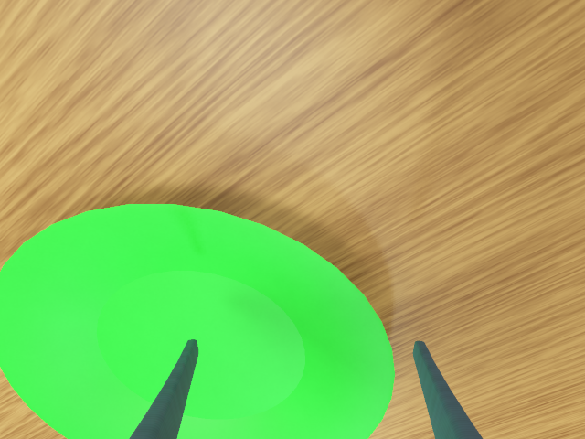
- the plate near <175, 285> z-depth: 0.16 m
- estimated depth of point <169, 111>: 0.12 m
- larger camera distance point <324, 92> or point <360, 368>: point <360, 368>
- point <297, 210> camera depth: 0.14 m
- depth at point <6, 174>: 0.14 m
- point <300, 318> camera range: 0.16 m
